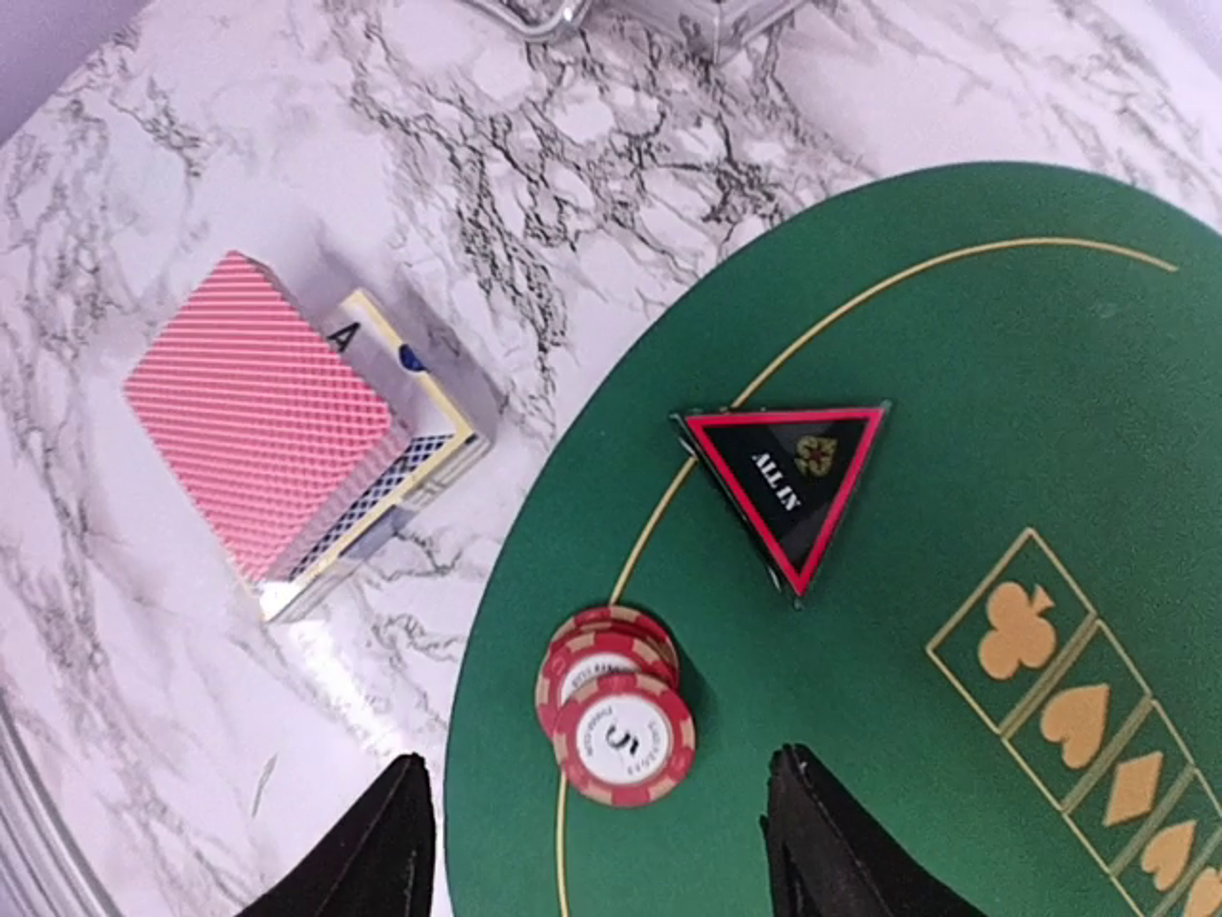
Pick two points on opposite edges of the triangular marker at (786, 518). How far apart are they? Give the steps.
True span ≈ 5.1 cm
Endpoints: (782, 412), (790, 587)
Apparent span = √((790 - 782)² + (587 - 412)²) = 175 px
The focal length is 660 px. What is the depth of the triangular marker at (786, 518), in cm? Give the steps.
Distance from the camera = focal length · true span / apparent span = 660 · 5.1 / 175 = 19.2 cm
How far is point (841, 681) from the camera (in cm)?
18.3
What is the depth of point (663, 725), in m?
0.17
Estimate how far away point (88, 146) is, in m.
0.25
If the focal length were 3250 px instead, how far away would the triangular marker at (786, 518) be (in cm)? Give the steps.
Distance from the camera = focal length · true span / apparent span = 3250 · 5.1 / 175 = 94.7 cm
